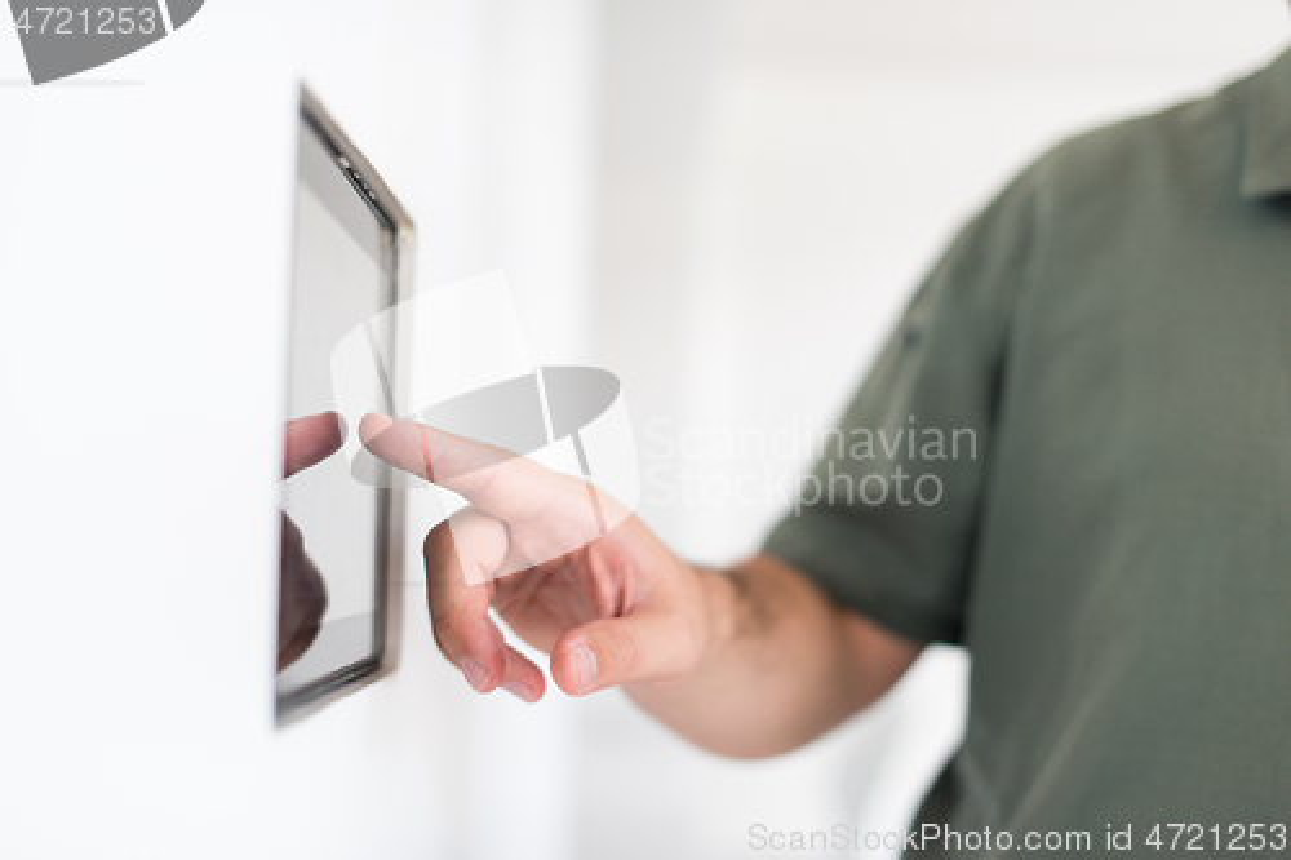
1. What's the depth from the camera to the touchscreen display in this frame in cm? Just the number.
45.2
